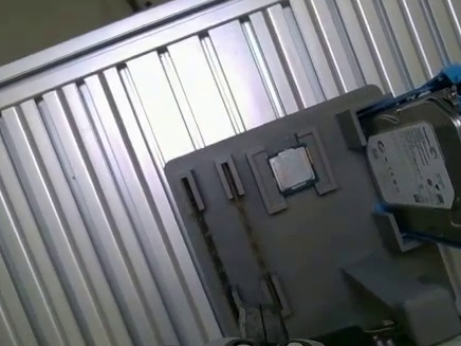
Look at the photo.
Suppose the fingers open to 1 cm. Is the small square processor chip too wide to slip between them? (Y/N) Y.
which way would the holder at pixel (x=314, y=247) have to go, left or right, to be in the middle of the frame horizontally? left
Where is the small square processor chip vertically in the frame compared to the holder at pixel (x=314, y=247), up or down? up
